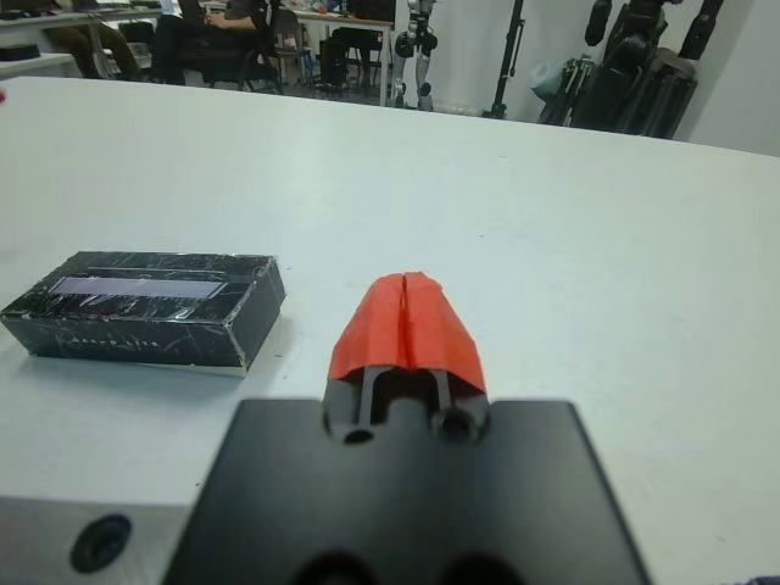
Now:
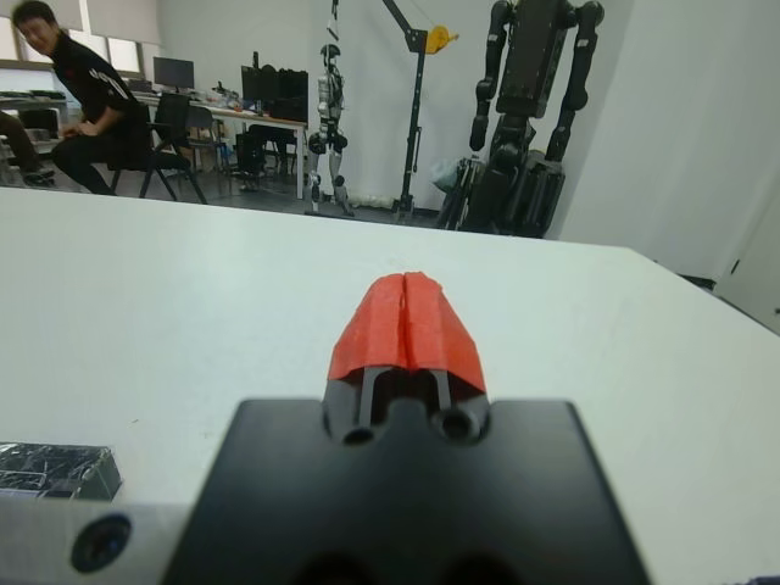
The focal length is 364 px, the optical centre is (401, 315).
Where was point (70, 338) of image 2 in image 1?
[218, 203]
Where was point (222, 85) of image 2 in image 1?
out of view
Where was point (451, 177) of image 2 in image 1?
[555, 81]
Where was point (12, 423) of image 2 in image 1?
hidden
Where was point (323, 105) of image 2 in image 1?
[413, 0]
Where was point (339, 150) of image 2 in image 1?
[427, 52]
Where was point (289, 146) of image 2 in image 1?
[372, 53]
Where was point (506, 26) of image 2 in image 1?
out of view
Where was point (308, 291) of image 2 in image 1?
[422, 178]
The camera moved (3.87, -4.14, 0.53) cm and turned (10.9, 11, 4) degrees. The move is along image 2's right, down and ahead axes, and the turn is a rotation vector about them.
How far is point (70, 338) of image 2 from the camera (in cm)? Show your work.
In image 1: (218, 203)
Lens distortion: small
With the camera's turn undone = (218, 203) rotated by (-10.9, -11, -4) degrees = (124, 283)
Parallax in y = 283 - 338 = -55 px
Pixels from centre = 283 - 315 = -32 px
Depth = (focal length * move down - pixels from centre * move ahead) / parallax = (364 * (-4.14) - (-32) * 0.53) / (-55) = (-1506.96 - (-16.96)) / (-55) = -1490 / (-55) = 27.1 cm
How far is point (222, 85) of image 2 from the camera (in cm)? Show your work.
In image 1: out of view, so can't triangulate
Depth by eye ~ 331.9 cm
